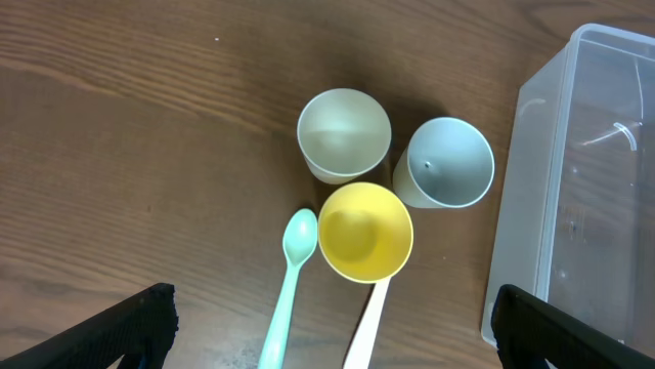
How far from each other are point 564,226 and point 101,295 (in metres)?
0.48

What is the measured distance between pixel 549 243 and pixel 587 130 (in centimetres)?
22.1

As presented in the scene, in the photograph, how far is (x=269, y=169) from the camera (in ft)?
1.13

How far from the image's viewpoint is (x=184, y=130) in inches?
13.60

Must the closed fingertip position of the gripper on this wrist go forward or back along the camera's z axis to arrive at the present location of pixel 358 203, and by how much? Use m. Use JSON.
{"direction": "forward", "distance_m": 0.219}

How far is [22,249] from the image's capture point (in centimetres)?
30.7

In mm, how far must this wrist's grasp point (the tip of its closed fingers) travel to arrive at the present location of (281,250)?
241

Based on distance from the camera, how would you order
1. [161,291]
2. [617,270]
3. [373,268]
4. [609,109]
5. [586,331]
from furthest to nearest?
[609,109], [617,270], [373,268], [161,291], [586,331]

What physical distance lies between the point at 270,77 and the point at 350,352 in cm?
29.5

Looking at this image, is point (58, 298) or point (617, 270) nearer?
point (58, 298)

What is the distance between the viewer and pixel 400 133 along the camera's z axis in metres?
0.37

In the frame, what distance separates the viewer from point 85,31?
358 millimetres

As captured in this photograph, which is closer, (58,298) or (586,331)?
(586,331)

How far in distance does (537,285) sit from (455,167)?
0.12 m

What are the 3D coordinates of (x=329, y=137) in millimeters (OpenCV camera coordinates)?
(0, -48, 342)

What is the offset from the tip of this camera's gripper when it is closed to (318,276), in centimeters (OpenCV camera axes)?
(-0.9, 5.6, 23.3)

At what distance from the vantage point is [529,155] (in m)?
0.32

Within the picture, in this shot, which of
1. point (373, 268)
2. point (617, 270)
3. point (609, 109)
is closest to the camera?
point (373, 268)

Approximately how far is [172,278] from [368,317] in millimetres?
192

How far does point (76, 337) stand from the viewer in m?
0.06

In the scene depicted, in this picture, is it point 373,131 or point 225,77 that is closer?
point 373,131

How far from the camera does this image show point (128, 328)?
2.90 inches

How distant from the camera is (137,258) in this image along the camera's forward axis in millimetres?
315

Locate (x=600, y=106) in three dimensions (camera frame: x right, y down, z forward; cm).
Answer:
(32.4, -9.4, 39.3)

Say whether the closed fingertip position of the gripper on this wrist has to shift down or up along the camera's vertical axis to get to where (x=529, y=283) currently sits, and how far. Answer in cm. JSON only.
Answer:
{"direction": "down", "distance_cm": 4.5}

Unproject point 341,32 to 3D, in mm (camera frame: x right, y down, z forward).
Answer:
(14, -179, 388)

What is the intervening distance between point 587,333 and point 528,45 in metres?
0.45
